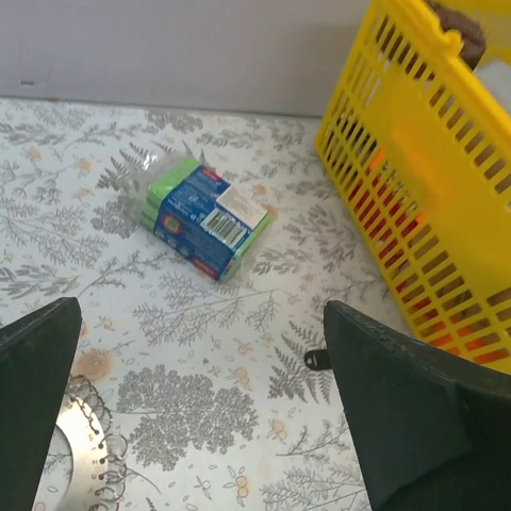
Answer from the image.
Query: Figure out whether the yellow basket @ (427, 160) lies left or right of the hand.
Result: right
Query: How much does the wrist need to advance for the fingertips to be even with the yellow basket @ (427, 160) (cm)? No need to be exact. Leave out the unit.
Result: 26
